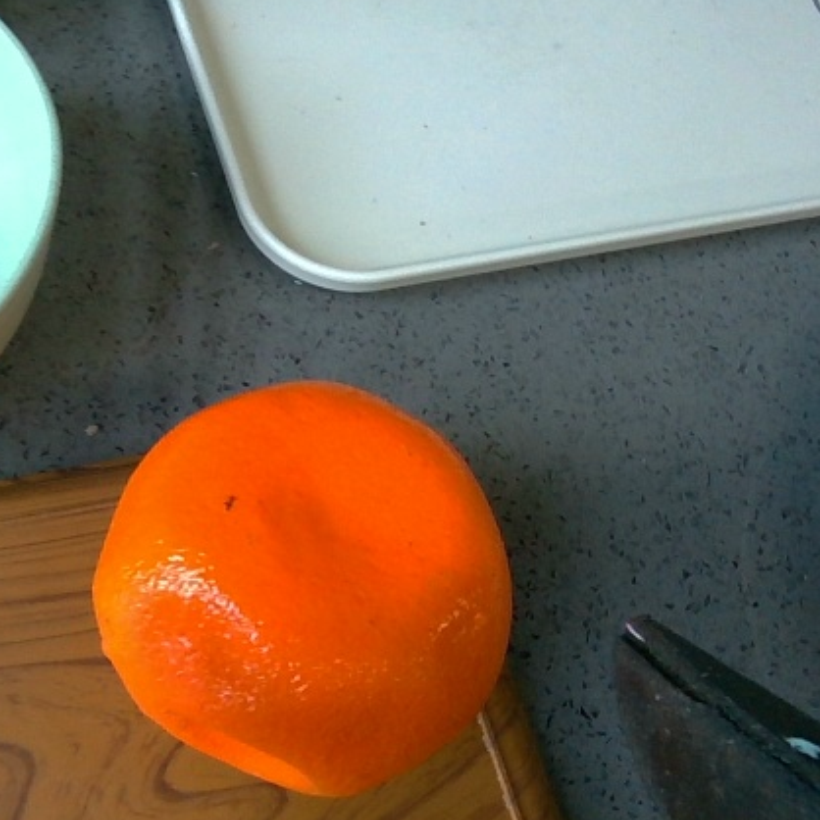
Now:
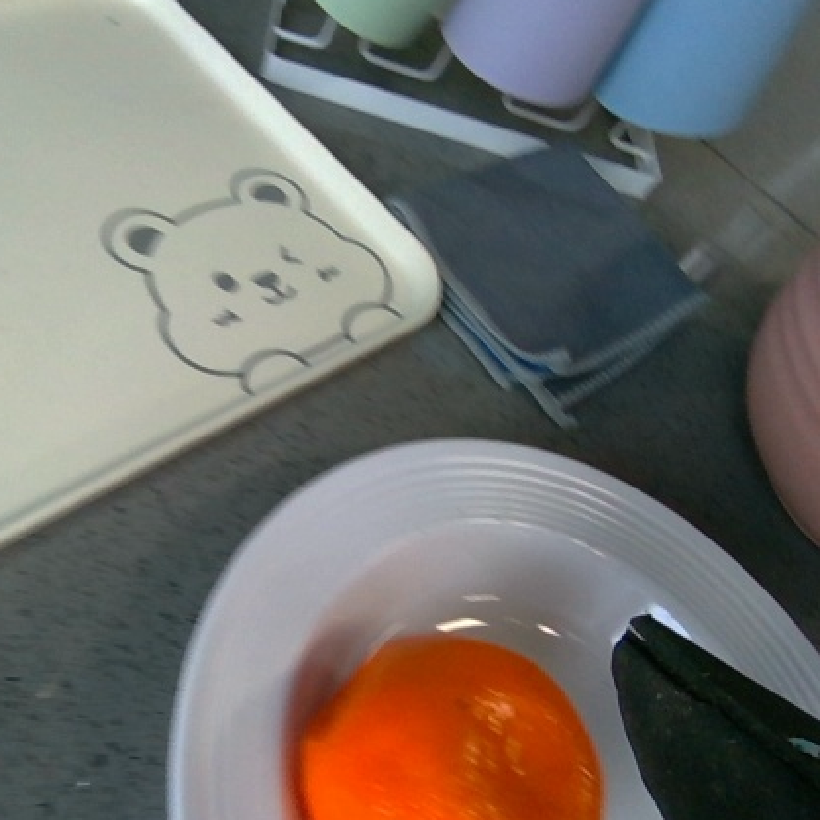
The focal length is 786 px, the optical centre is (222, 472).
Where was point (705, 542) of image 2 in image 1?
out of view
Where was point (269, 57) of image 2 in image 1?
out of view
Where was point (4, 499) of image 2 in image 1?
[721, 200]
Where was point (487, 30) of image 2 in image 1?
out of view
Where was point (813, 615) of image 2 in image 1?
out of view
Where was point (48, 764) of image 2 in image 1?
[757, 424]
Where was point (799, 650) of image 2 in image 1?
out of view
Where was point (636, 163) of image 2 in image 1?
out of view
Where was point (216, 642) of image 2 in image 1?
out of view
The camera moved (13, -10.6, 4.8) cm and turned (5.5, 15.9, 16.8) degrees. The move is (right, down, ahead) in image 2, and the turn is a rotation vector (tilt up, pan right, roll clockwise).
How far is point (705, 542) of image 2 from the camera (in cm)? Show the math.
In image 1: out of view, so can't triangulate
Estimated depth: about 26.0 cm
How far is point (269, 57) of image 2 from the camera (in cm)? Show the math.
In image 1: out of view, so can't triangulate
Estimated depth: about 40.1 cm
